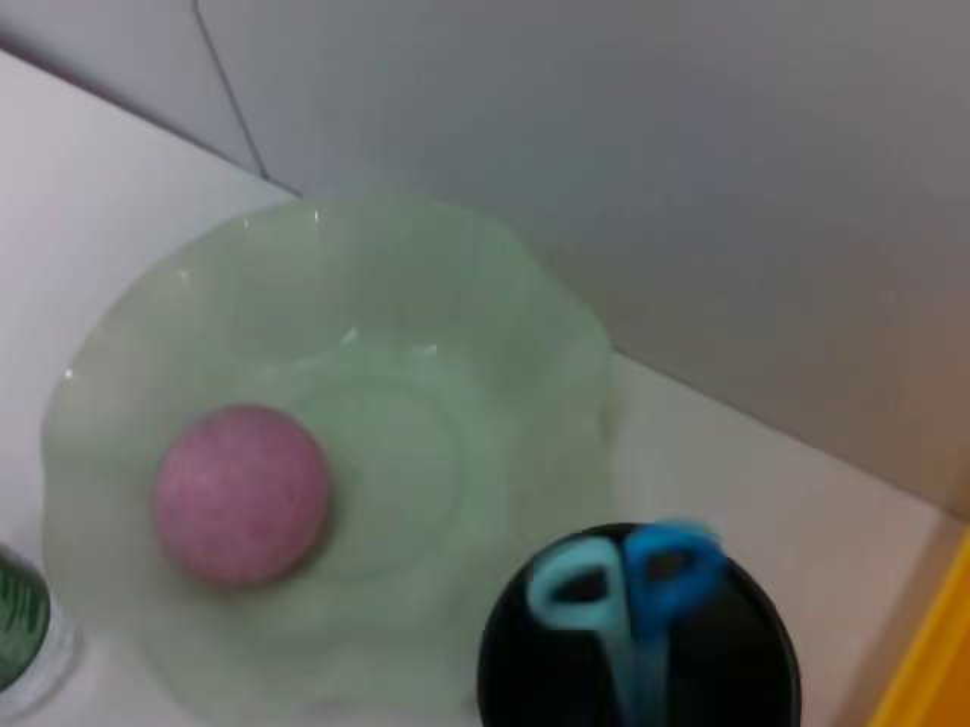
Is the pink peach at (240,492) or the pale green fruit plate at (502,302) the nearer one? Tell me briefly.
It looks like the pink peach is nearer.
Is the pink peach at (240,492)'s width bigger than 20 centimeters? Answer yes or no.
no
